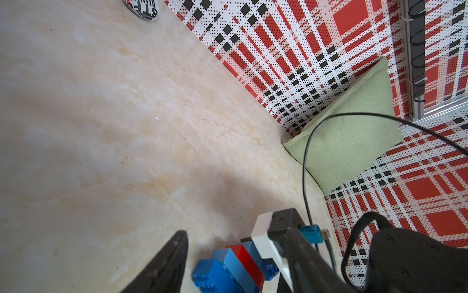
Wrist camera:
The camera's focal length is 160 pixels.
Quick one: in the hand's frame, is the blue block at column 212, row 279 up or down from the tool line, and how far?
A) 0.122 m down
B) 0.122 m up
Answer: A)
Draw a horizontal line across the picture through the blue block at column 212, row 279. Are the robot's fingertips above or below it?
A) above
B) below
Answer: A)
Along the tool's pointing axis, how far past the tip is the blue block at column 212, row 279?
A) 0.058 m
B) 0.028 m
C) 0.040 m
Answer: C)
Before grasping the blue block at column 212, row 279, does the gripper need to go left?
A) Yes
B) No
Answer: A)
